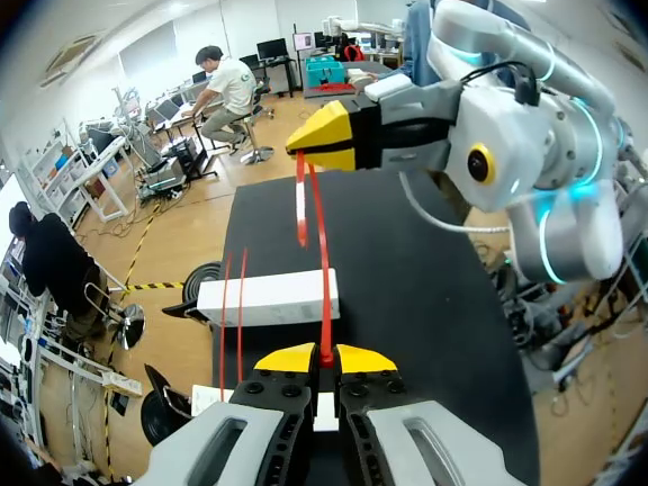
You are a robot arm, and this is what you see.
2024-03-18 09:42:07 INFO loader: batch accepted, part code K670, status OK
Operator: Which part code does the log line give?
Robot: Part code K670
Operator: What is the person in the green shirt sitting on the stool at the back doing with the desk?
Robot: The shirt is white, not green; they're leaning toward the desk.
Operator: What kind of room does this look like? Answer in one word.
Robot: Lab
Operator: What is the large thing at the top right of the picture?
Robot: It is a white robot arm with glowing blue rings and a yellow-tipped gripper.
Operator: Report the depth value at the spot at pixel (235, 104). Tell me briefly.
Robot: Close to 1.75m.
